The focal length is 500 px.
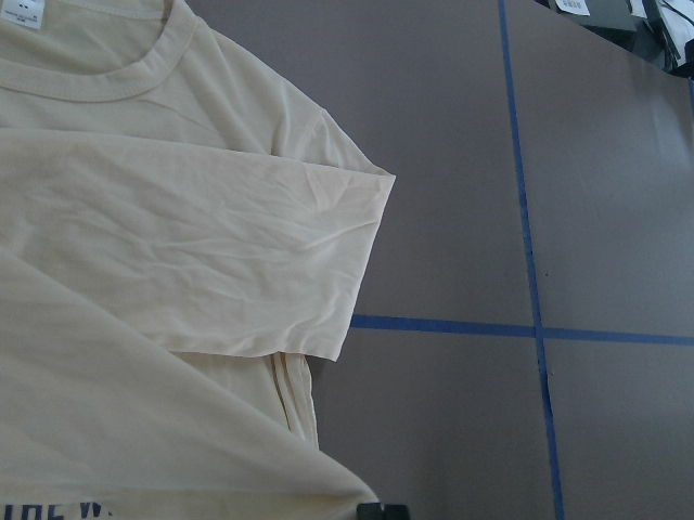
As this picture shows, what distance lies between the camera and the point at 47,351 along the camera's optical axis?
246 millimetres

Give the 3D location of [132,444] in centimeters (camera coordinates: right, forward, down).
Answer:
(-10.4, 24.4, 8.8)

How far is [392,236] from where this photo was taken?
40.6 centimetres

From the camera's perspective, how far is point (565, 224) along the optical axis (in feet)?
1.730

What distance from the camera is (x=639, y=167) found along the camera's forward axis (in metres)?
0.635

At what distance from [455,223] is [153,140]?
0.257 meters

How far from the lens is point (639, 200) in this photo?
615 mm

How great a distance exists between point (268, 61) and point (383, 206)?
14.2 cm

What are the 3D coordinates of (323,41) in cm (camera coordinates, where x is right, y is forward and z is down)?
(-2.0, 41.9, -18.4)

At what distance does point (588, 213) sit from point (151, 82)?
17.94 inches

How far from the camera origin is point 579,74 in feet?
2.021

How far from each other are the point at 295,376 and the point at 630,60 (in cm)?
66.7

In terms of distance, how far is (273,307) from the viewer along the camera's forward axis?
32.5cm

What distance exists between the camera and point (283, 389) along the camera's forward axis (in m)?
0.322

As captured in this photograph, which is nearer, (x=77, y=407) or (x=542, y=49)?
(x=77, y=407)

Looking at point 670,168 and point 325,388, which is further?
point 670,168

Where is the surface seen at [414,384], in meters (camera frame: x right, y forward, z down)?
(0.051, 0.382, 0.092)

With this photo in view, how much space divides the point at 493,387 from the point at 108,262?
309 millimetres

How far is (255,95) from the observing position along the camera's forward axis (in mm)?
371

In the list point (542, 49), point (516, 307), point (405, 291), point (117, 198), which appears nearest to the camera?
point (117, 198)

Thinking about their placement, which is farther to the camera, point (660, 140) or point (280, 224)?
point (660, 140)

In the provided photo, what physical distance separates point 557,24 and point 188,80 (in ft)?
1.603

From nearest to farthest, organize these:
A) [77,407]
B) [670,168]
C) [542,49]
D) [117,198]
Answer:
[77,407], [117,198], [542,49], [670,168]
